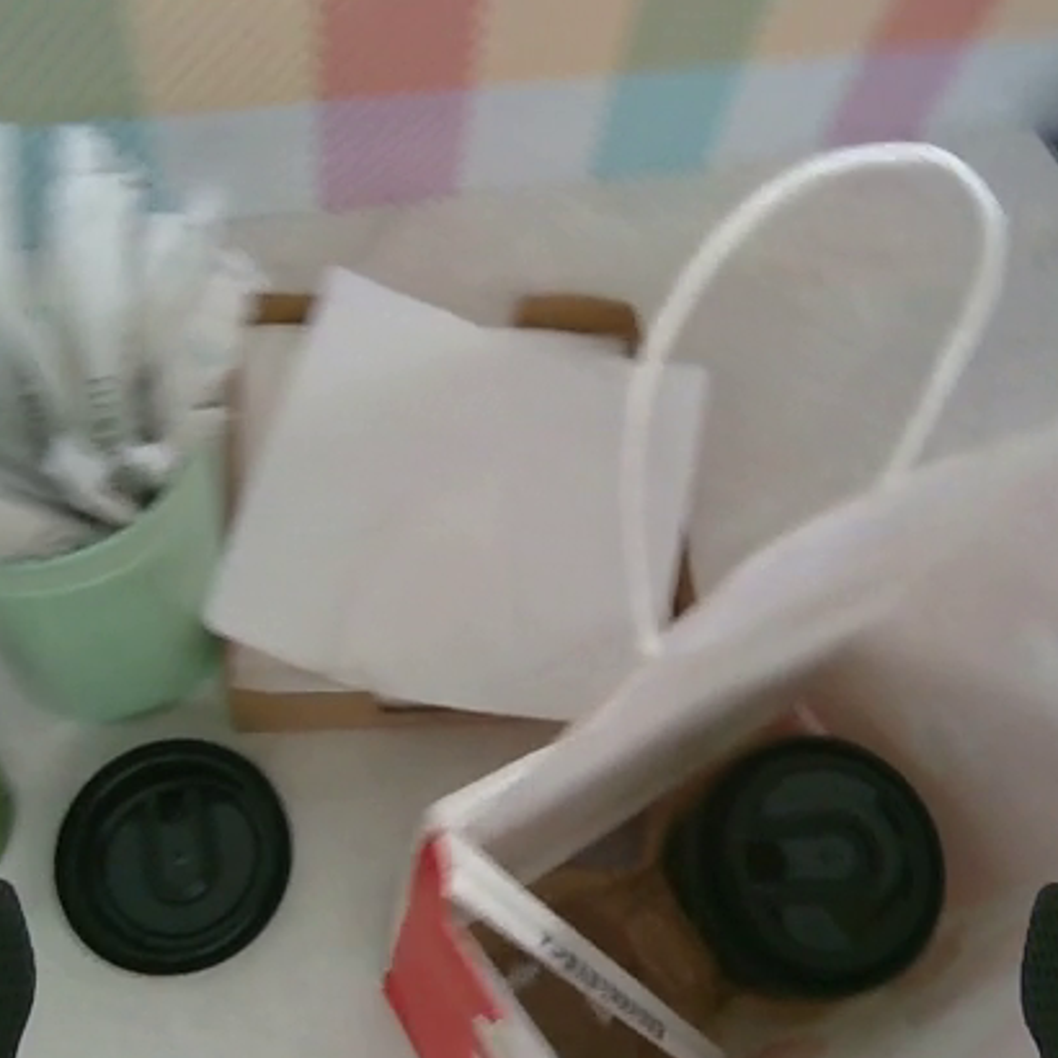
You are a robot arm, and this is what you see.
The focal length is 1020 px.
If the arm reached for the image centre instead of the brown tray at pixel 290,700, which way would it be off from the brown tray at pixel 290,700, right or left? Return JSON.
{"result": "right"}
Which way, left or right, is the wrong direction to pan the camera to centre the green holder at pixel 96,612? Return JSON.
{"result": "right"}
